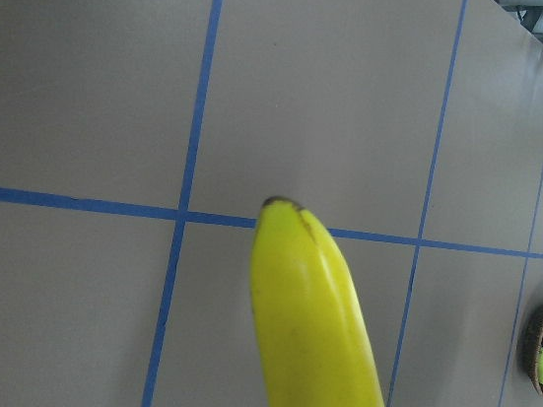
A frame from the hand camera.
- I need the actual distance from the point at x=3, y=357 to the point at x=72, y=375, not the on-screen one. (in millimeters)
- Roughly 58 mm.
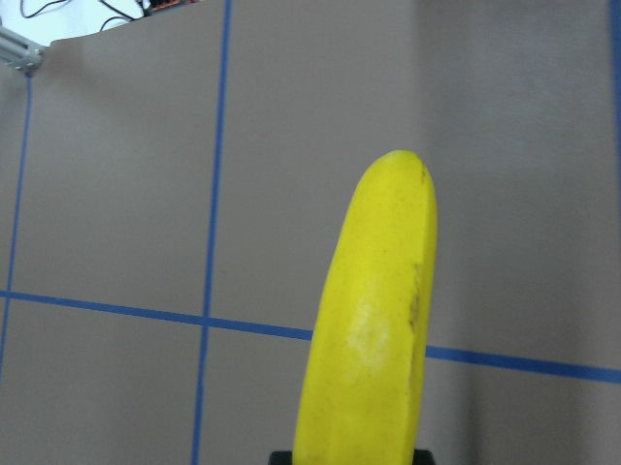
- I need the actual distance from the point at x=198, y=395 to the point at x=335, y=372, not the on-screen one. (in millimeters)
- Roughly 429 mm.
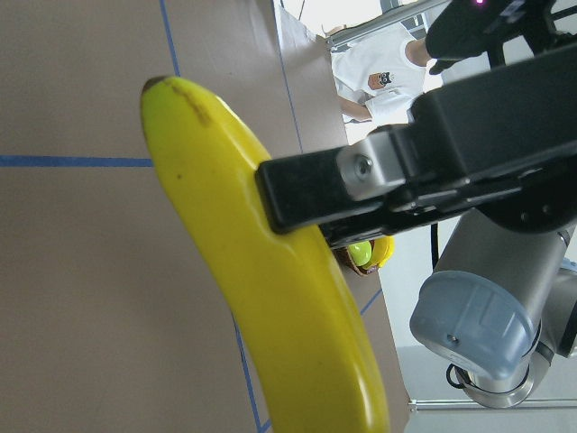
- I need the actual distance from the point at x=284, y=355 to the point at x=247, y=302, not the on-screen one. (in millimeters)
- Roughly 21 mm.
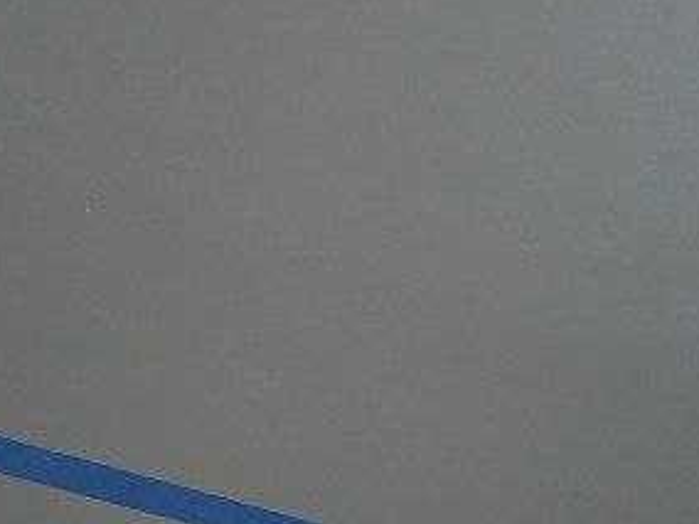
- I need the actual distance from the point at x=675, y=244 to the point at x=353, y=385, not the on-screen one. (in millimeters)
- Roughly 116 mm.
